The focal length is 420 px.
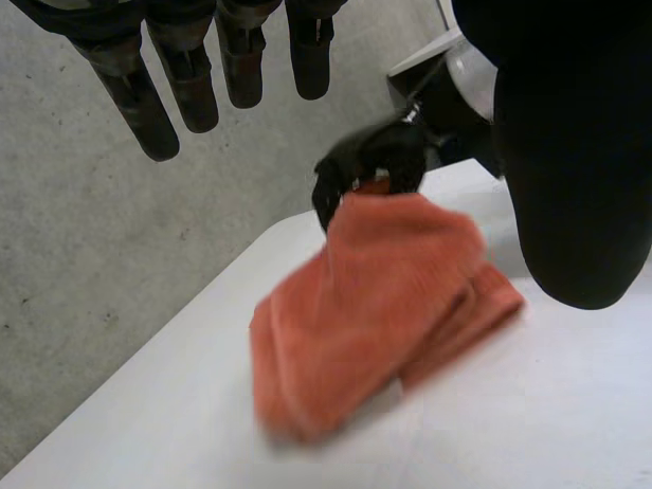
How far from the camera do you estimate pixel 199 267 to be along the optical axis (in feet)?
2.682

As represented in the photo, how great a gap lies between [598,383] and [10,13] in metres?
0.870

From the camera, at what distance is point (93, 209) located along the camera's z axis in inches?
26.56

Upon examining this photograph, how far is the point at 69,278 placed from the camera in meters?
0.627

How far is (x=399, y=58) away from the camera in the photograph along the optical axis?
1.835 metres

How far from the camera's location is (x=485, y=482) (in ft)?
0.757

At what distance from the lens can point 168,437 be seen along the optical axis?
0.412m

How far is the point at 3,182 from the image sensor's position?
22.92 inches

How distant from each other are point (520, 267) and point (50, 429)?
642 mm

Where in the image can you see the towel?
(375, 308)

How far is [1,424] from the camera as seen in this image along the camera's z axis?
0.532 m

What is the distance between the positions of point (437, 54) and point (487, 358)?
1666 mm

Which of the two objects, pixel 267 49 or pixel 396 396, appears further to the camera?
pixel 267 49

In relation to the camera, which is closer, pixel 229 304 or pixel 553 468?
pixel 553 468

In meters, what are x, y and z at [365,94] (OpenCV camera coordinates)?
(0.144, -0.545, 1.514)

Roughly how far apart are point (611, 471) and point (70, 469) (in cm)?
51.2

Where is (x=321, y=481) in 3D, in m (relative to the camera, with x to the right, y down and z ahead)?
(-0.003, 0.163, 0.283)

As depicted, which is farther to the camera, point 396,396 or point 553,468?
point 396,396
